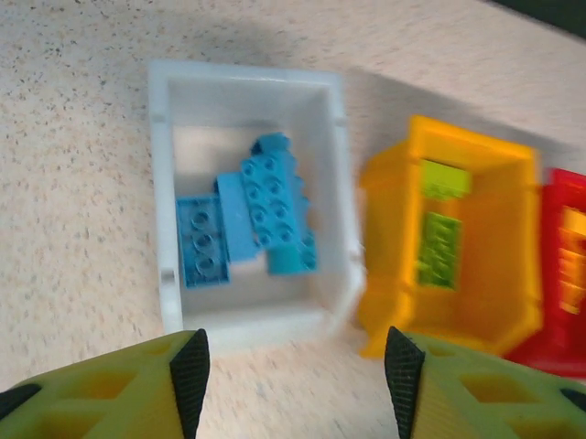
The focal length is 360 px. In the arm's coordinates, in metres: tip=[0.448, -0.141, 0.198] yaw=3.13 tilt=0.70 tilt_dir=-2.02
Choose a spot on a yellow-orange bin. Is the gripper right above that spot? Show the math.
Yellow-orange bin: pixel (513, 247)
Where the gripper would land: (215, 300)
Error right in the picture ≈ 0.222 m
Error up in the picture ≈ 0.042 m
Picture right, in the arm's axes = (cos(yaw), sin(yaw)) = (cos(3.13), sin(3.13)) = (-1.000, 0.012)
Picture up, in the arm's axes = (-sin(yaw), cos(yaw)) = (-0.012, -1.000)
Move = error right · picture right + error up · picture up = 0.222 · (-1.000, 0.012) + 0.042 · (-0.012, -1.000) = (-0.223, -0.039) m
Goal = tip + move = (0.448, -0.141) + (-0.223, -0.039) = (0.225, -0.180) m
Distance to move = √((-0.223)² + (-0.039)²) = 0.226 m
Lined up (within 0.02 m)? 0.226 ≥ 0.02, so no
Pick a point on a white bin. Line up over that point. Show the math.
White bin: pixel (341, 183)
Where the gripper would land: (215, 300)
Error right in the picture ≈ 0.067 m
Error up in the picture ≈ 0.077 m
Picture right, in the arm's axes = (cos(yaw), sin(yaw)) = (cos(3.13), sin(3.13)) = (-1.000, 0.012)
Picture up, in the arm's axes = (-sin(yaw), cos(yaw)) = (-0.012, -1.000)
Move = error right · picture right + error up · picture up = 0.067 · (-1.000, 0.012) + 0.077 · (-0.012, -1.000) = (-0.068, -0.076) m
Goal = tip + move = (0.448, -0.141) + (-0.068, -0.076) = (0.380, -0.217) m
Distance to move = √((-0.068)² + (-0.076)²) = 0.102 m
Lined up before the move (within 0.02 m)? 0.102 ≥ 0.02, so no
